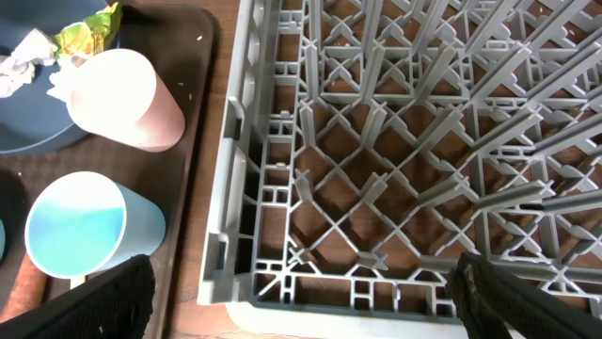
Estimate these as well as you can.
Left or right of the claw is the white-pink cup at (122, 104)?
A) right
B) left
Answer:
B) left
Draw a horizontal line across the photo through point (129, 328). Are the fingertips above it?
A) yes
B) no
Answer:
A) yes
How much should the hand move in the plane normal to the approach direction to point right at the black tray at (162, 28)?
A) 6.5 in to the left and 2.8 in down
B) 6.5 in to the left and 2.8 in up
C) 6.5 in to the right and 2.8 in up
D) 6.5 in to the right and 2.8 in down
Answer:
B) 6.5 in to the left and 2.8 in up
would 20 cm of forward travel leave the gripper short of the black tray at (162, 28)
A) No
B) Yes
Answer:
B) Yes
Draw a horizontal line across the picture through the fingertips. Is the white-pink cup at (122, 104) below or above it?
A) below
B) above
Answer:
B) above
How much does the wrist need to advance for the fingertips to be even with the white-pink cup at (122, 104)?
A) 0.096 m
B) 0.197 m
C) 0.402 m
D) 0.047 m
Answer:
B) 0.197 m
